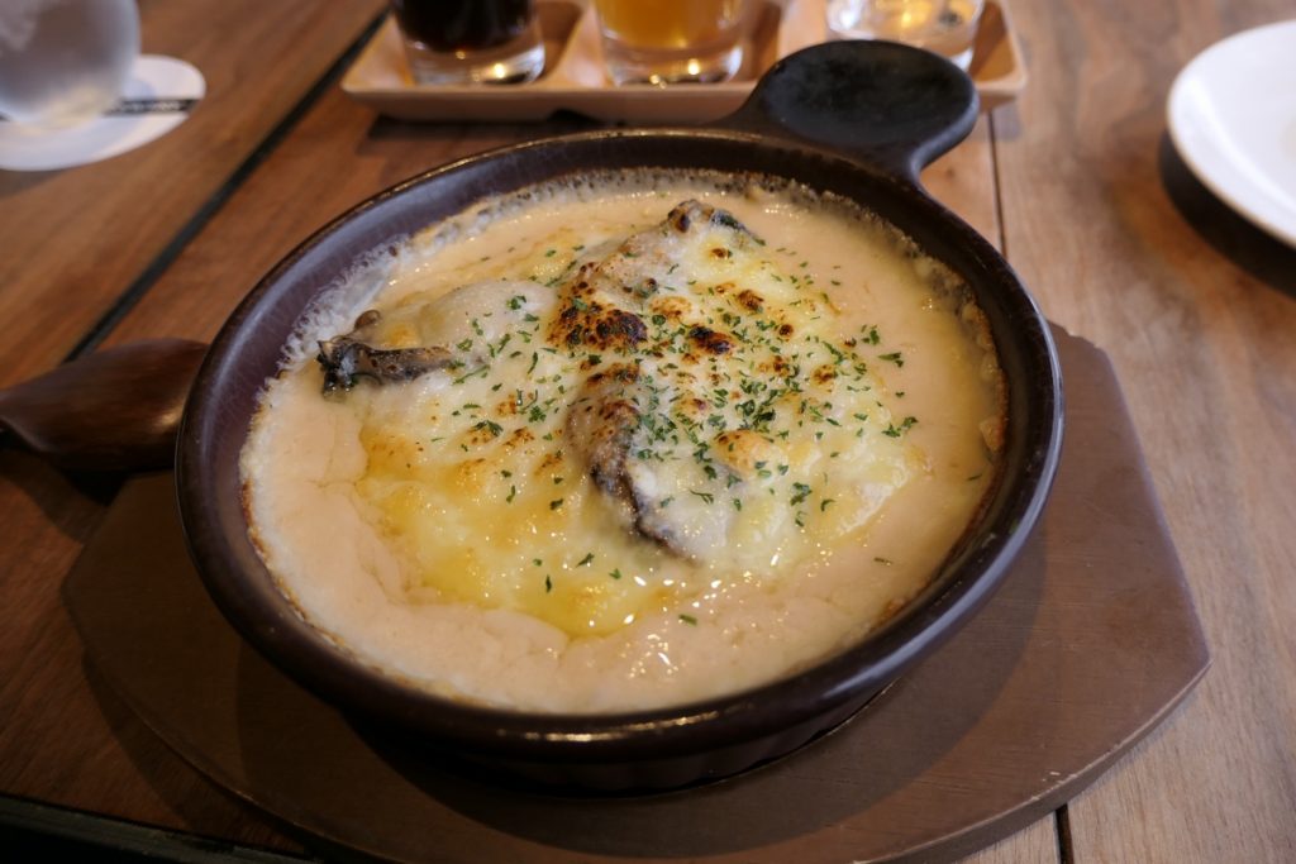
Depth of the dish handle at [865, 103] from the viewer? Answer: approx. 12 inches
How far is the spot at pixel [257, 170] to the dish handle at [865, 103]? Answer: approx. 9 inches
So is the spot at pixel [1097, 218] further from the camera than 20 inches, would you say? Return a boolean. Answer: false
Which has the larger depth value, the spot at pixel [1229, 130] or the spot at pixel [1237, 462]? Answer: the spot at pixel [1229, 130]
Need depth of the spot at pixel [257, 170] from the camera. Answer: approx. 17 inches
I need the actual distance from the spot at pixel [1237, 462] to the spot at pixel [1229, 130], not the on-screen one. Answer: approx. 5 inches
